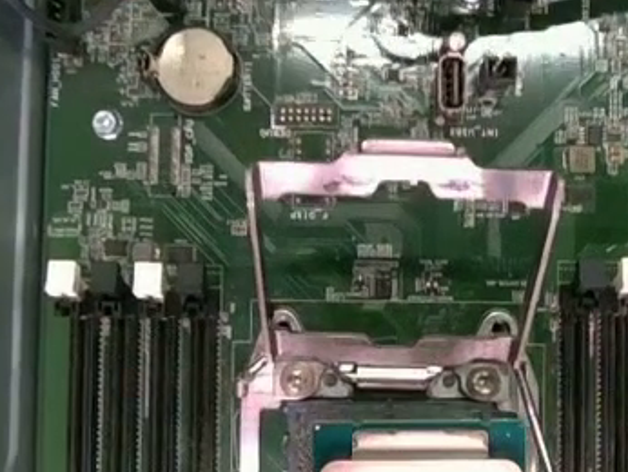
pixel (498, 124) camera range (centimeters): 18.5
pixel (73, 91) camera range (centimeters): 19.4
pixel (353, 336) camera range (centimeters): 18.4
pixel (86, 318) camera range (centimeters): 18.4
